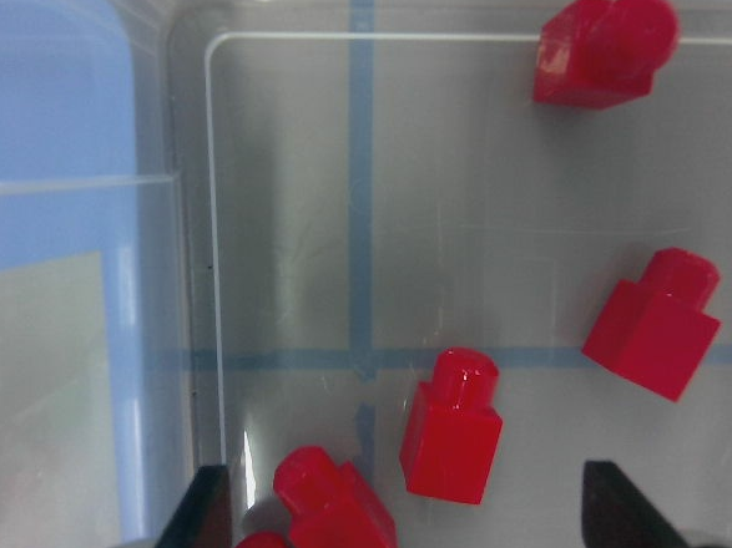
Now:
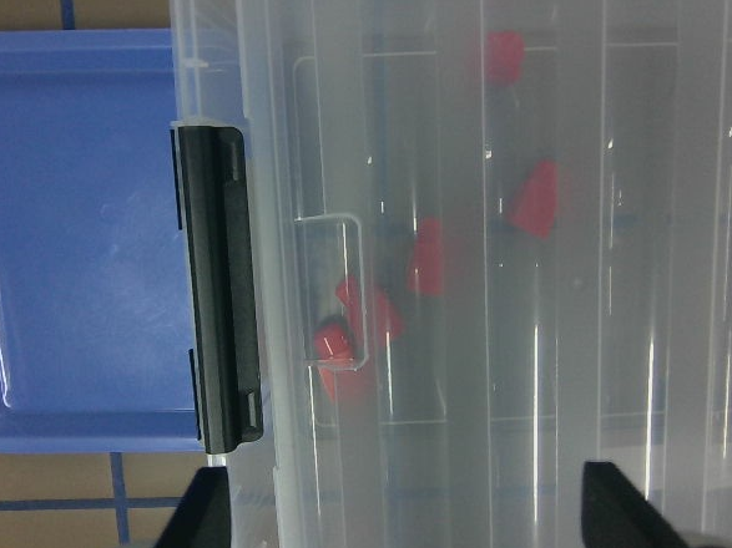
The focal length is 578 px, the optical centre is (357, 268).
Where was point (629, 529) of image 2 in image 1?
on the gripper
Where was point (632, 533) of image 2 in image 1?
on the gripper
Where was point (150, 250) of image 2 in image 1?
out of view
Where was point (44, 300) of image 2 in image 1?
out of view
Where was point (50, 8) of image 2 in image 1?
out of view
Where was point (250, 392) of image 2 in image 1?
out of view
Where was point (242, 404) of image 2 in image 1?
out of view
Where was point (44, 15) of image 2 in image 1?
out of view
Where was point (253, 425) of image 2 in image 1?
out of view
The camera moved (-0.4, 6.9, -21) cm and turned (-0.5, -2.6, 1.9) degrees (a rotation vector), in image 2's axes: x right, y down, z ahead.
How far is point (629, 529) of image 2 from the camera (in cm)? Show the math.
Same point in image 1: it moves with the camera, so can't triangulate
Depth: about 11.9 cm
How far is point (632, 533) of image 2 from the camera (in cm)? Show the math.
Same point in image 1: it moves with the camera, so can't triangulate
Depth: about 11.8 cm
